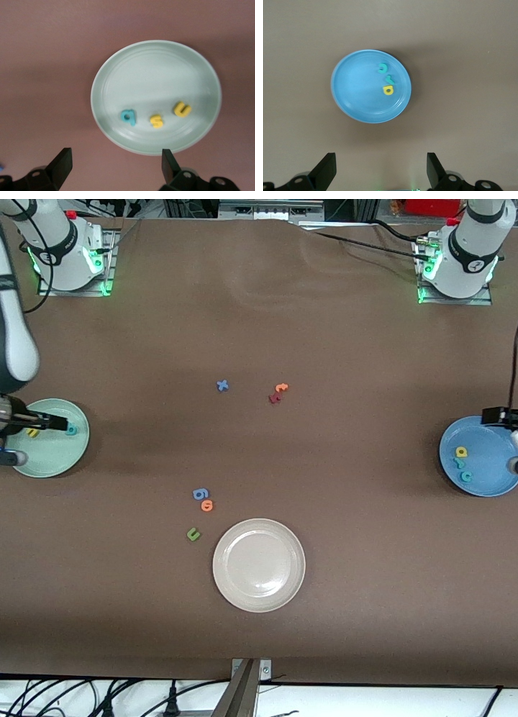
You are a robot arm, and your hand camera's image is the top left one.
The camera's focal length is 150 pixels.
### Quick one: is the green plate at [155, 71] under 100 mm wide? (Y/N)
N.

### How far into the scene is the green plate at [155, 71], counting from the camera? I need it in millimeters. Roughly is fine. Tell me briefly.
From the viewpoint of this photo, the green plate at [155, 71] is 239 mm away.

